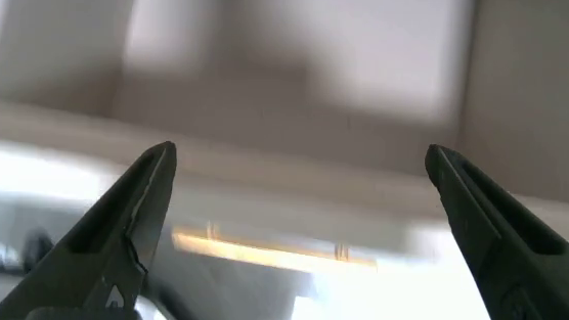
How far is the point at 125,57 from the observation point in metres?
0.33

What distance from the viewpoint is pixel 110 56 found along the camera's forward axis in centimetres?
31.1

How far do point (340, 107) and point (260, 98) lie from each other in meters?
0.08

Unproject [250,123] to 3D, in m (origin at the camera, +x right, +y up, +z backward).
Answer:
(-0.035, 0.037, -0.336)

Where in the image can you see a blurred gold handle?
(270,249)

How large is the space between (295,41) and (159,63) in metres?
0.14

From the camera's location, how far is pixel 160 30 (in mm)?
331

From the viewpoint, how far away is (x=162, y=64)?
333 mm

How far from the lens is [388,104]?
1.102 ft

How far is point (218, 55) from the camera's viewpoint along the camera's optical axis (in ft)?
1.09

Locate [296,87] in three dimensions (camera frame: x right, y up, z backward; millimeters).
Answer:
(11, 73, -335)

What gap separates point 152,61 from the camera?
33.3 centimetres

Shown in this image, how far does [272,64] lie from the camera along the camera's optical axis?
0.33 meters

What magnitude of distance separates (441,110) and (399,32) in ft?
0.29

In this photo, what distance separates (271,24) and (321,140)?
0.13 m
